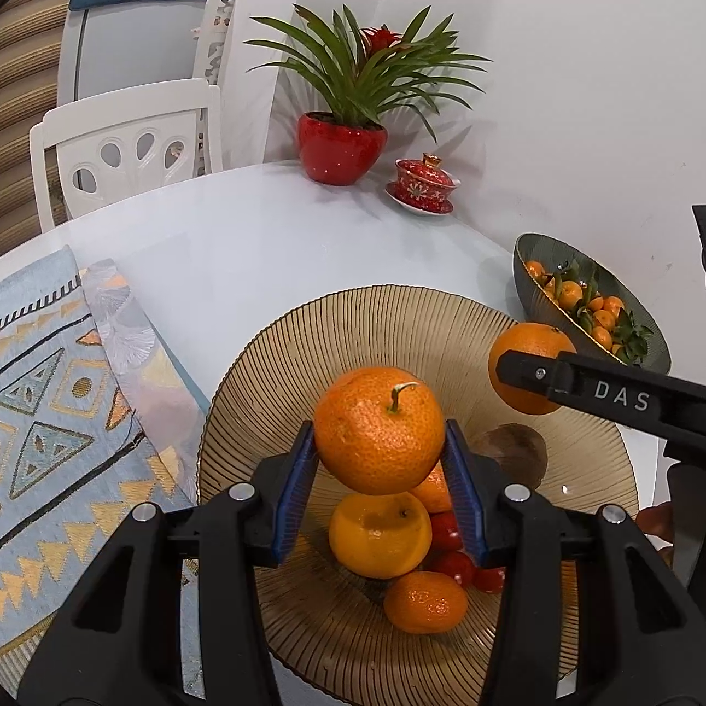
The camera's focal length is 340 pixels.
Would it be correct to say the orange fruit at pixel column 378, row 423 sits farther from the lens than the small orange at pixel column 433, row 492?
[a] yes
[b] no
[b]
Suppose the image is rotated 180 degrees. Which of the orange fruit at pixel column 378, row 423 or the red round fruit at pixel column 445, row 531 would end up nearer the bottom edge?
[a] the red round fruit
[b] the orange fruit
[b]
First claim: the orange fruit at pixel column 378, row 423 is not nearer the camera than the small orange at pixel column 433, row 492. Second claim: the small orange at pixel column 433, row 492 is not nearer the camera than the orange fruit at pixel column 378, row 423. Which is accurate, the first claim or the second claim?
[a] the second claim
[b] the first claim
[a]
